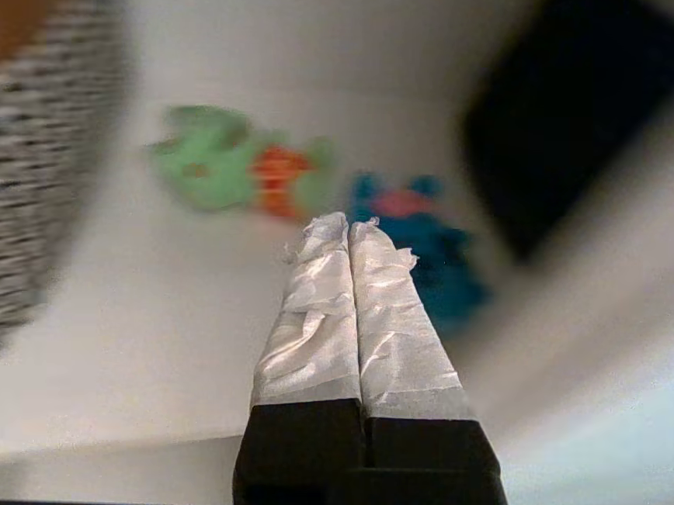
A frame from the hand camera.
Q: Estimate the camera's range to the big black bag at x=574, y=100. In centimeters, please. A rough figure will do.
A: 62
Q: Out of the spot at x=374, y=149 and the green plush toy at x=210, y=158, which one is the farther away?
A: spot at x=374, y=149
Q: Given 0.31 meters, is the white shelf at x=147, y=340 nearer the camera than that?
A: no
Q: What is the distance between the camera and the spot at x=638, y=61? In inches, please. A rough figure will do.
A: 23
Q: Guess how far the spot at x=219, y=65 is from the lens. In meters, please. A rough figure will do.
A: 0.63
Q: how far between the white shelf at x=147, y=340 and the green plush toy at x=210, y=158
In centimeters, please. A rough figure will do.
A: 18
